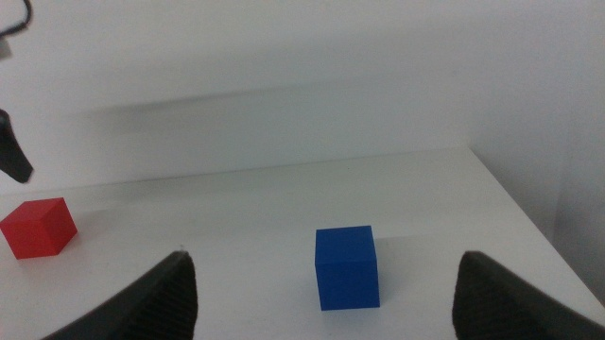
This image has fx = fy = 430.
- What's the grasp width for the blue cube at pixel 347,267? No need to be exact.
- 2 in
